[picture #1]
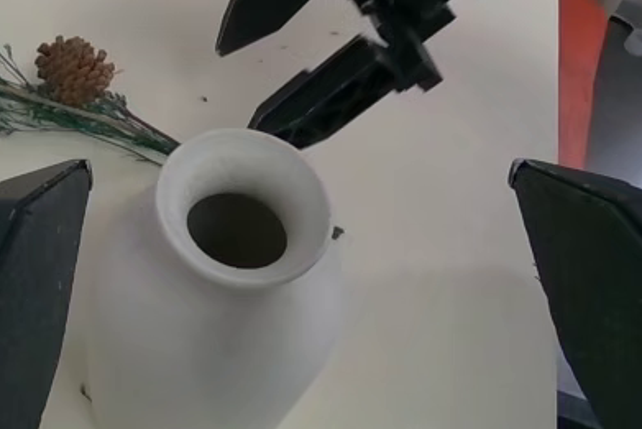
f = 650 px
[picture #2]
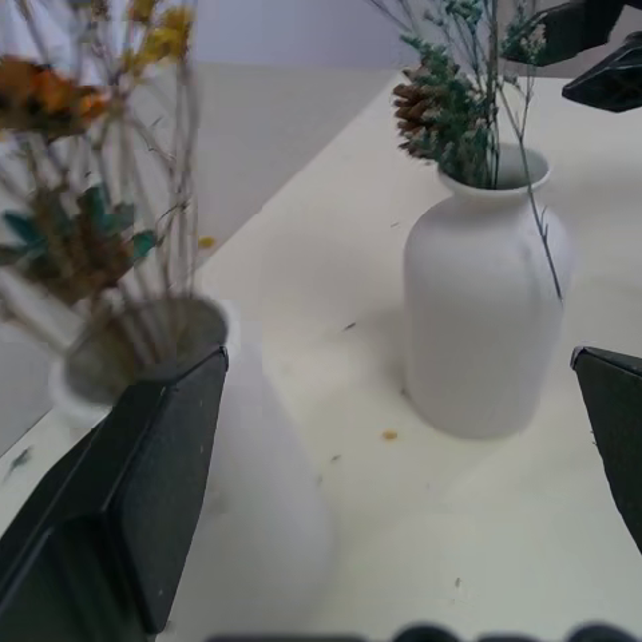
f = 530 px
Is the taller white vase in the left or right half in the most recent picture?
Right

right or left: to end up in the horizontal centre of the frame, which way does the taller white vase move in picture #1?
Right

